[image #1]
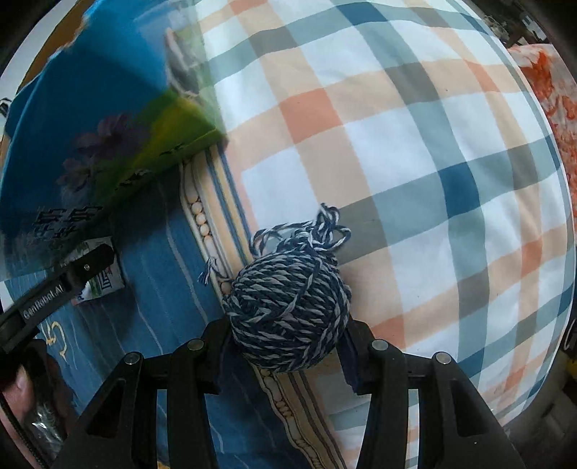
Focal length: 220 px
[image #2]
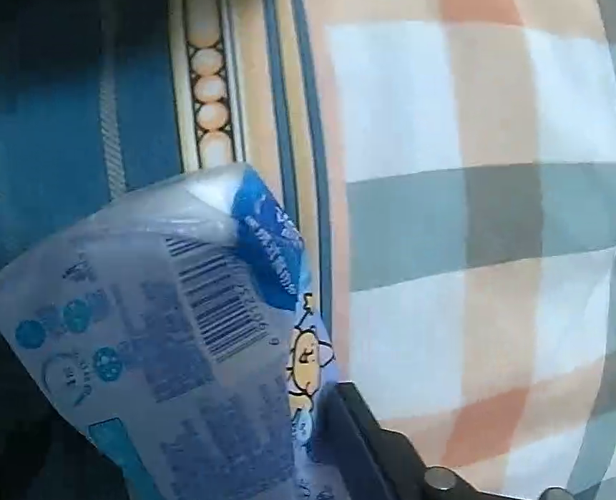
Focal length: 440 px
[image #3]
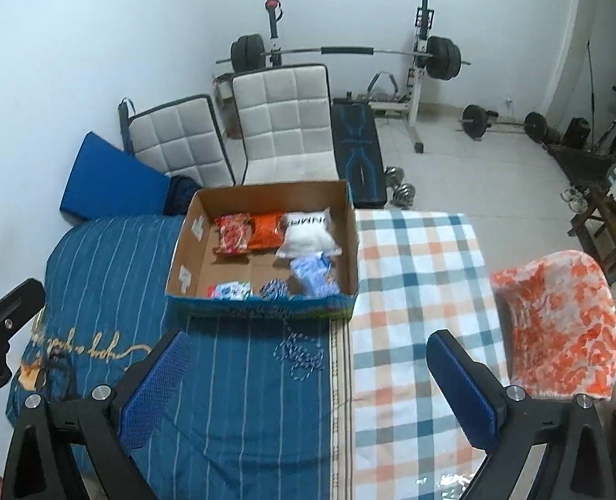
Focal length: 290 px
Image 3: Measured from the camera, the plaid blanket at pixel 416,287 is 0.535 meters away.
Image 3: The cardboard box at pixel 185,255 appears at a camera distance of 0.539 meters.
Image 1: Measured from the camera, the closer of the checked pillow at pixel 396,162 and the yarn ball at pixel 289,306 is the yarn ball.
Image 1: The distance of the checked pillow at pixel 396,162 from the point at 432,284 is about 0.079 meters.
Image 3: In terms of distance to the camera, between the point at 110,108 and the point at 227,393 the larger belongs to the point at 110,108.
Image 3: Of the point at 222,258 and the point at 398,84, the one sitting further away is the point at 398,84.
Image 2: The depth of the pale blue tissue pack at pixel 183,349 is 0.082 meters.
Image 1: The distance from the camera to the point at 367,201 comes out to 0.119 meters.
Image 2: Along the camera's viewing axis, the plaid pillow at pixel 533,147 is 0.125 meters out.
